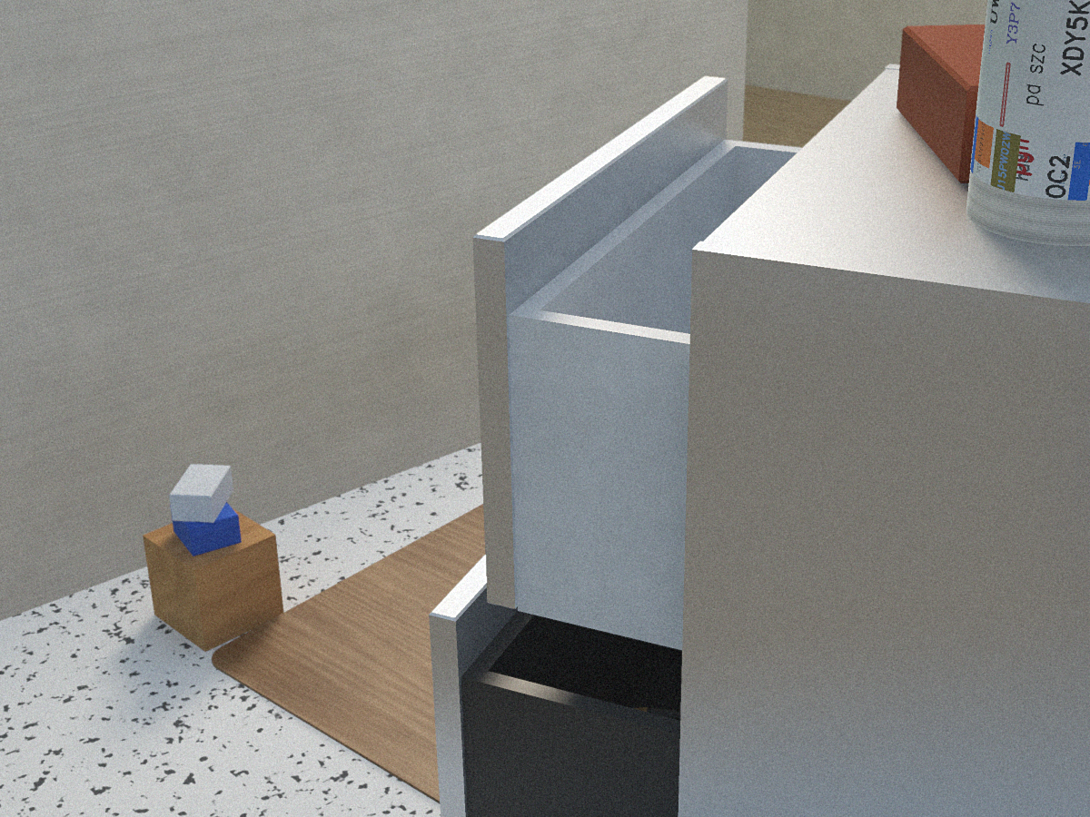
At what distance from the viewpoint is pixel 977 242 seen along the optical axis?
1.634 ft

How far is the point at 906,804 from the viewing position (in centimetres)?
54.8

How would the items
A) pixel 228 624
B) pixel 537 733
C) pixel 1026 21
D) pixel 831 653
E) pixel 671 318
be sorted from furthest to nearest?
pixel 228 624 → pixel 671 318 → pixel 537 733 → pixel 831 653 → pixel 1026 21

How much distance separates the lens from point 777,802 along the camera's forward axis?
1.876ft

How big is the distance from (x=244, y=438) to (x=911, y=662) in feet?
2.503

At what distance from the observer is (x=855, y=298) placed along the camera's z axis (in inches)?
18.88

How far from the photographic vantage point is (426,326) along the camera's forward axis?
1.274m

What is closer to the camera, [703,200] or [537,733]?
[537,733]

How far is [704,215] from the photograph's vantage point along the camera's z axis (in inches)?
27.81

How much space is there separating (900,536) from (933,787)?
0.097 m

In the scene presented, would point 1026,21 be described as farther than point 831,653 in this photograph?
No

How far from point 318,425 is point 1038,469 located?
829mm

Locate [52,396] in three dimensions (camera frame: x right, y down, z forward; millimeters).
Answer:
(-340, -8, 1085)

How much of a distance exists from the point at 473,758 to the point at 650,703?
18.4 centimetres

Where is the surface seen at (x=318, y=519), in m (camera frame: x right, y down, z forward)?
(-0.146, 0.072, 1.013)

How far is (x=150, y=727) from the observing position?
2.691ft

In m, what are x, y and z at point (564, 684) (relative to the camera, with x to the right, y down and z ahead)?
(0.009, 0.126, 0.720)

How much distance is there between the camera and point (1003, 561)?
1.622 ft

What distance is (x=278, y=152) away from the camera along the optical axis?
113.4 cm

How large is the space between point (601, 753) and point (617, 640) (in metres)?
0.164

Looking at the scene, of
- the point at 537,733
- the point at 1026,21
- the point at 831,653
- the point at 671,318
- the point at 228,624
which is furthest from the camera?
the point at 228,624

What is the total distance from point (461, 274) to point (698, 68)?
0.948 feet

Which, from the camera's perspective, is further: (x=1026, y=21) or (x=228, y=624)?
(x=228, y=624)
